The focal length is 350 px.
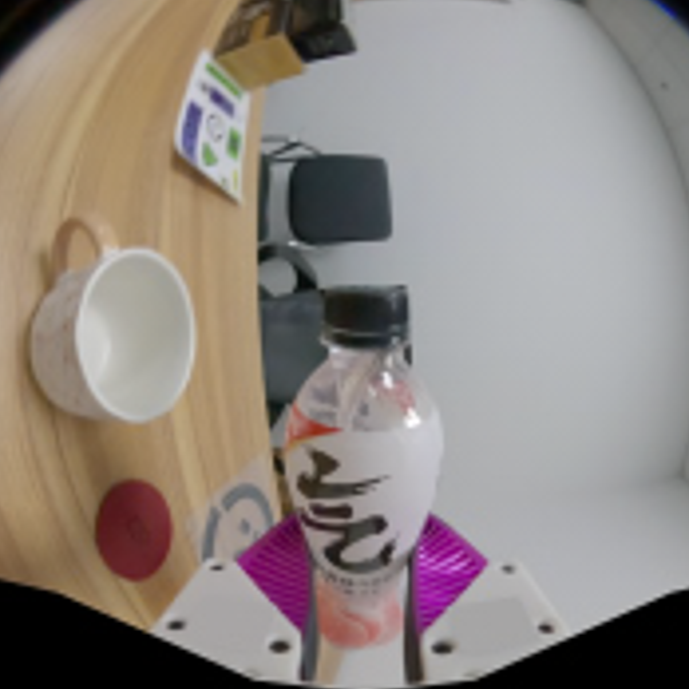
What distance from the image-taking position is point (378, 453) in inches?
3.47

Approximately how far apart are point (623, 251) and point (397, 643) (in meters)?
1.89

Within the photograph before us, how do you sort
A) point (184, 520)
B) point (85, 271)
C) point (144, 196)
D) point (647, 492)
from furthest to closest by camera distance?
point (647, 492)
point (184, 520)
point (144, 196)
point (85, 271)

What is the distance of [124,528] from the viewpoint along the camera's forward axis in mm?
200

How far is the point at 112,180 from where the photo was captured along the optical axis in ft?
0.68

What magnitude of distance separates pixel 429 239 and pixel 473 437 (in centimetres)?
90.7

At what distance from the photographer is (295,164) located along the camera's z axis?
4.018ft

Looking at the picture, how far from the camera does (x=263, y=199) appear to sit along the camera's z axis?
1.16 m

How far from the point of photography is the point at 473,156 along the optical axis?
135.0cm

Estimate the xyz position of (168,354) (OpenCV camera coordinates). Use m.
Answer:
(-0.112, 0.004, 0.200)

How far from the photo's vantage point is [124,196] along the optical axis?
224 mm

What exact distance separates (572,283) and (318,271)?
1.16m

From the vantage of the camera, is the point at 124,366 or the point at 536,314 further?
the point at 536,314

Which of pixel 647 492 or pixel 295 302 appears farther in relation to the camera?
pixel 647 492

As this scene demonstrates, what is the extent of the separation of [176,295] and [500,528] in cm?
157.8

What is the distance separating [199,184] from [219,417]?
261 millimetres

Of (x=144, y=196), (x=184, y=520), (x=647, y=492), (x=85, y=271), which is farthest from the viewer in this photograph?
(x=647, y=492)

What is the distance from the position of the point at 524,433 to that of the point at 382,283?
3.112 ft

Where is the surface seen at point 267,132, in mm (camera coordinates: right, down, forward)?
(-418, -1127, 1543)

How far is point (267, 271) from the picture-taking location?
5.239ft

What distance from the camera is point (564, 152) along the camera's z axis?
1239 mm

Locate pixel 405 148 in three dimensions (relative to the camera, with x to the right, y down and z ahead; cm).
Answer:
(26.8, -92.4, 141.3)

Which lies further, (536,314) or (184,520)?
(536,314)
